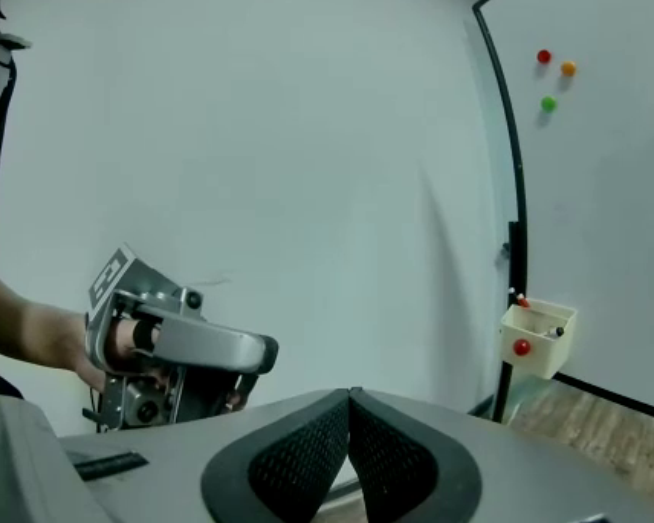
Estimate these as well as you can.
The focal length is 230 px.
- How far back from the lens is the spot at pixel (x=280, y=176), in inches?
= 26.2
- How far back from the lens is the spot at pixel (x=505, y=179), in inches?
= 38.0
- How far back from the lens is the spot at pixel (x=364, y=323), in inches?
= 30.8
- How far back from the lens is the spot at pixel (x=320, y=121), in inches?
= 27.0
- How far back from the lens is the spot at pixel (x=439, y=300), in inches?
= 35.0
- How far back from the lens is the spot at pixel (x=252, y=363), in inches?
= 5.1
